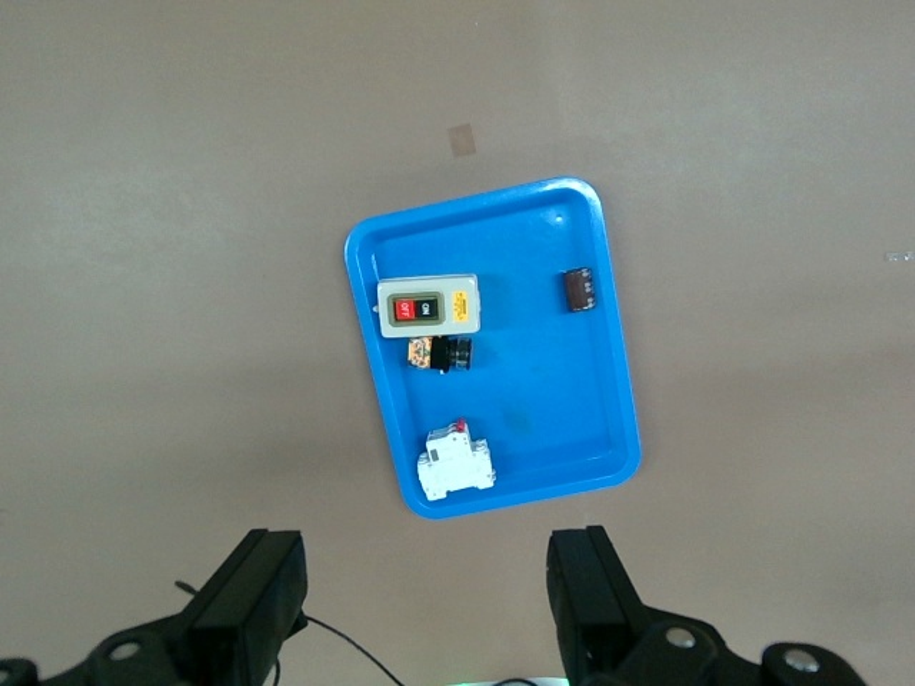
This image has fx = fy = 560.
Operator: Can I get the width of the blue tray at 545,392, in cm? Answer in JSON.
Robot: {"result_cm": 26.0}
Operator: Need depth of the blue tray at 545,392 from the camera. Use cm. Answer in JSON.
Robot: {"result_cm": 61.2}
